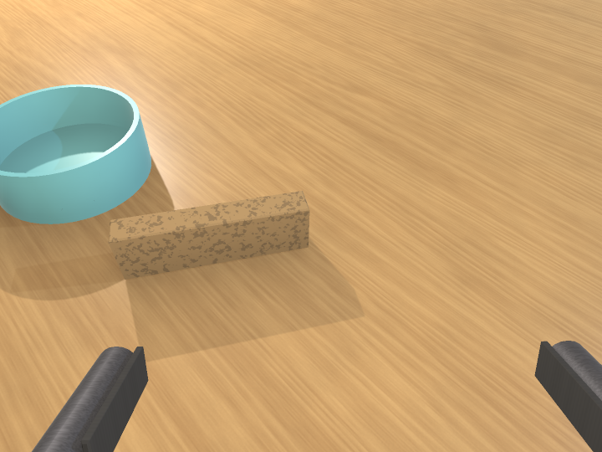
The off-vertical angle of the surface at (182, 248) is 0°.
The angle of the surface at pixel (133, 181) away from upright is 1°.
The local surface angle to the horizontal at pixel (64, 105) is 90°.
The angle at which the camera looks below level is 46°.
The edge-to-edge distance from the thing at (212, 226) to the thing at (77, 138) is 43mm.
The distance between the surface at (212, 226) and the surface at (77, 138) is 157mm.
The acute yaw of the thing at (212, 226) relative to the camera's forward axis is 75°.
